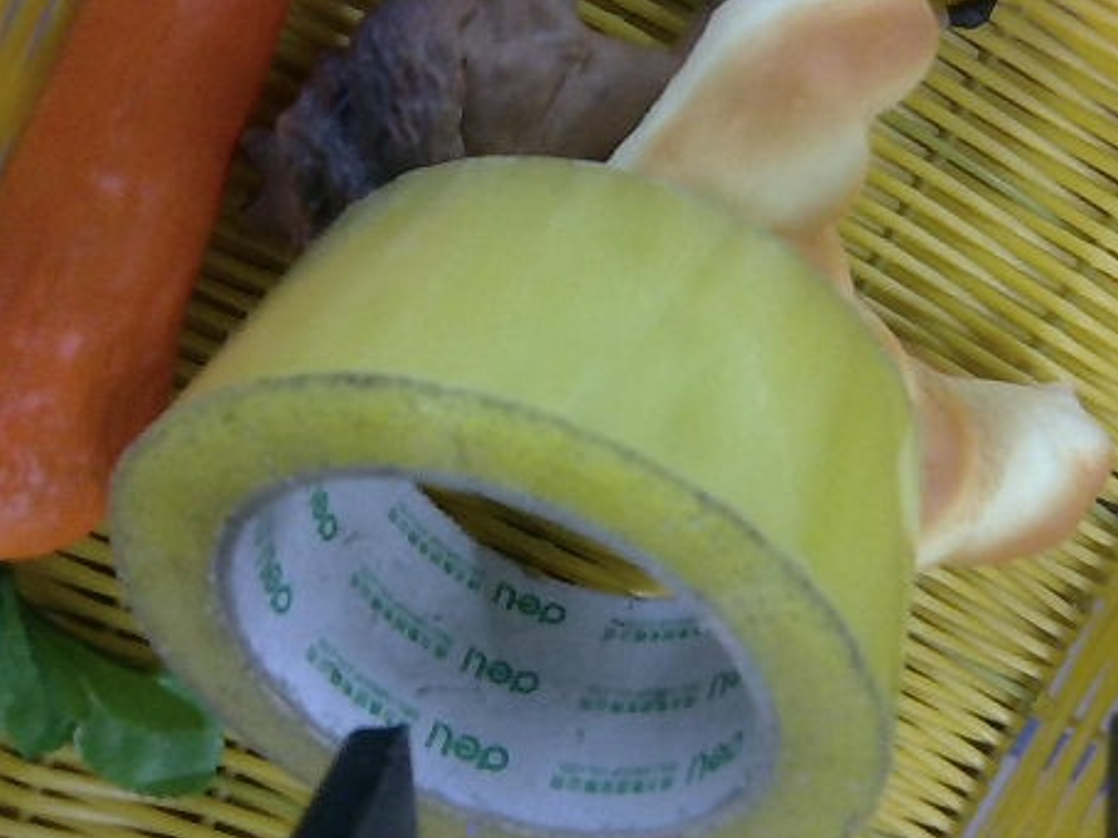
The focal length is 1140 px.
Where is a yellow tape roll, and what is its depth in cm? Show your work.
Position in the image: (541, 482)
Edge pixels: (231, 341), (893, 698)
Size in the image = sqrt((893 - 231)^2 + (698 - 341)^2) = 752 px
Real size: about 9.3 cm
Distance from the camera = focal length * real size / size in the image = 1140 * 9.3 / 752 = 14.1 cm
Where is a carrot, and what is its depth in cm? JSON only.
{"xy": [38, 360], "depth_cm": 17.7}
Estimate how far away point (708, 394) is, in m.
0.133
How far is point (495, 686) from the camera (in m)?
0.199
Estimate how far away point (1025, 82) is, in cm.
22.8
